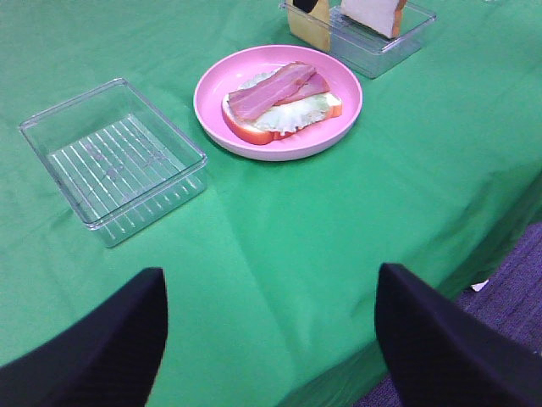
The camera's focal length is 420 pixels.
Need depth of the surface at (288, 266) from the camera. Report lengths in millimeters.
About 401 mm.
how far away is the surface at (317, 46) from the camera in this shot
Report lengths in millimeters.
About 636 mm.
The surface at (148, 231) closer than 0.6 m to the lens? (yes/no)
Yes.
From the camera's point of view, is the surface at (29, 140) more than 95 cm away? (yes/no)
No.
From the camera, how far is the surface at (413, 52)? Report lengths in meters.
About 0.616 m.
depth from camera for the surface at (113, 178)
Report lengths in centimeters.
About 47.9 cm.
